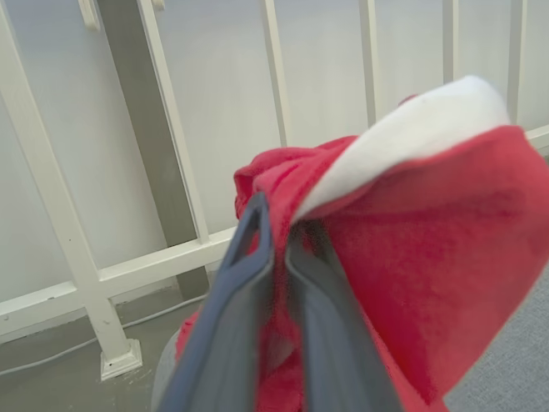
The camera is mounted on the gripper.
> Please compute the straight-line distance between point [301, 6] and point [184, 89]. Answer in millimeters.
320 millimeters
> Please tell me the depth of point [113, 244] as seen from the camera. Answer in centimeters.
92 centimeters
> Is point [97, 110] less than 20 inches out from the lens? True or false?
false
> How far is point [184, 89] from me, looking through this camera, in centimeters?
85 centimeters
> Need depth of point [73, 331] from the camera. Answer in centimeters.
79 centimeters
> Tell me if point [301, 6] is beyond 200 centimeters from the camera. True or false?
false
